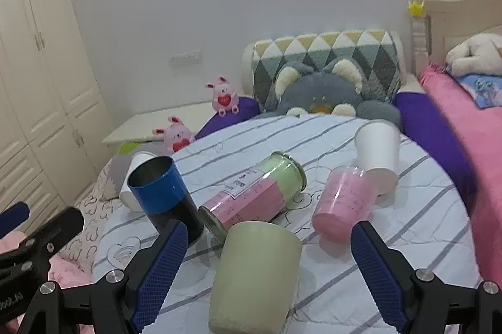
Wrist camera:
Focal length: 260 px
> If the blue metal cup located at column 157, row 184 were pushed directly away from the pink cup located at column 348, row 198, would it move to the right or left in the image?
left
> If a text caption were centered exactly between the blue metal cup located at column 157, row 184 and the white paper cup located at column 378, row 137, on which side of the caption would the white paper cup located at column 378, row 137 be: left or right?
right
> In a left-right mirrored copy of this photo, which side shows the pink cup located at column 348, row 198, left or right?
left
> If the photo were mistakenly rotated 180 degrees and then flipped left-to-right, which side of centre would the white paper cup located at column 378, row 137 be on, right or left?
right
